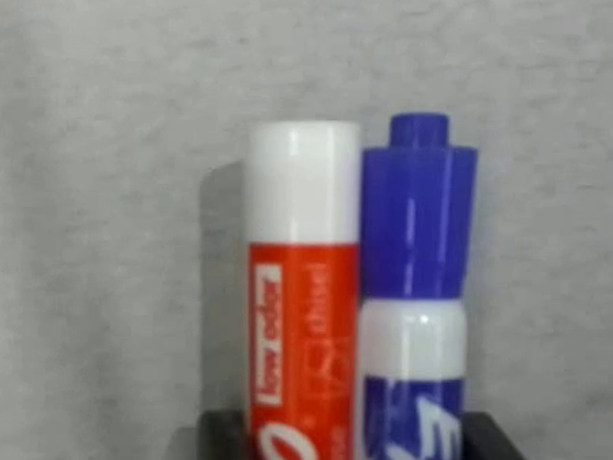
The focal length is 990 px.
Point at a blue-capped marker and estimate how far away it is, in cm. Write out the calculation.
Location: (420, 173)
Edge pixels: (358, 405), (461, 409)
Apparent size = √((461 - 358)² + (409 - 405)²) = 103 px
True size ≈ 1.6 cm
Distance from the camera = focal length × true size / apparent size = 990 × 1.6 / 103 = 15.4 cm
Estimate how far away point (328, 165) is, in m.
0.15
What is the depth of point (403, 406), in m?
0.15
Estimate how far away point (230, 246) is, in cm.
17.4
